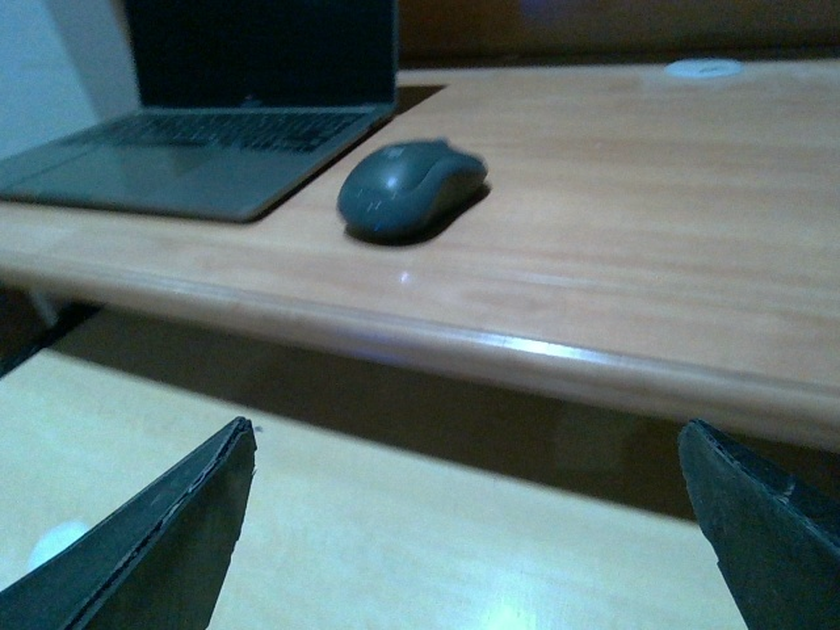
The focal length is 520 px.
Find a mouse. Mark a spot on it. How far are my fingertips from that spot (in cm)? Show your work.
Where the fingertips would meet: at (461, 438), depth: about 10.0 cm
Mouse: at (410, 184), depth: about 27.9 cm
Ahead = object depth - fingertip depth = 27.9 - 10.0 = 17.9 cm
Right of the fingertips: about -1.3 cm
Down from the fingertips: about -9.6 cm
Total distance = sqrt(ahead^2 + right^2 + down^2) = sqrt(17.9^2 + (-1.3)^2 + (-9.6)^2) = 20.4 cm
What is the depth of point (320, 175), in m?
0.38
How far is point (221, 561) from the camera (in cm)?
8.7
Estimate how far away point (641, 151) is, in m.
0.36
